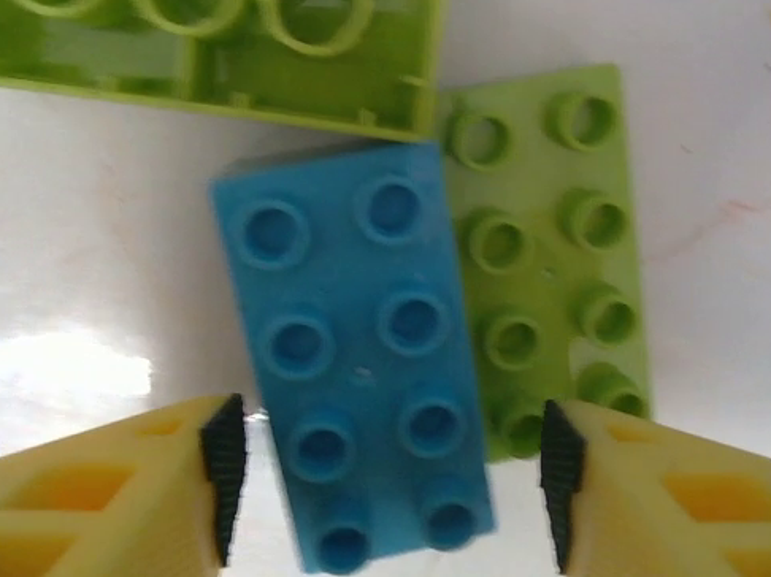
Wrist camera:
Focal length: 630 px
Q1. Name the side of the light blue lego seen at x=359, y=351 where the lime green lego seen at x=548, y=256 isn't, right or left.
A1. left

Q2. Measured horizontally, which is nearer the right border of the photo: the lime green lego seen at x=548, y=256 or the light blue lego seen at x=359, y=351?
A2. the lime green lego

